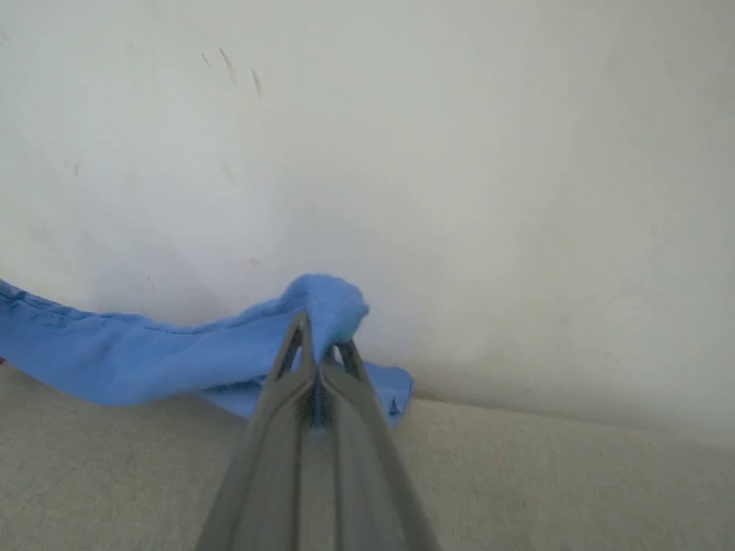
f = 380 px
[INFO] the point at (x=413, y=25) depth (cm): 21.7
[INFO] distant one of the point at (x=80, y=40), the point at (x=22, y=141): point at (x=22, y=141)
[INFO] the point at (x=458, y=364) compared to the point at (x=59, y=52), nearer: point at (x=59, y=52)
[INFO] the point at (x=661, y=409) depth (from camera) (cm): 34.8
